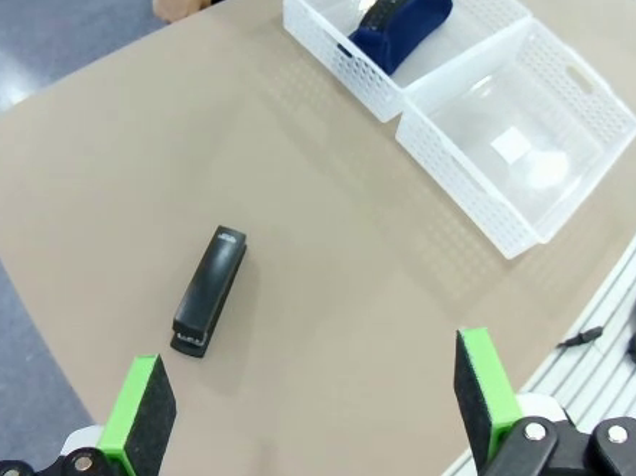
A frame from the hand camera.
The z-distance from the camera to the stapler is forty-four centimetres.
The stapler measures three centimetres across.
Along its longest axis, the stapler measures twelve centimetres.
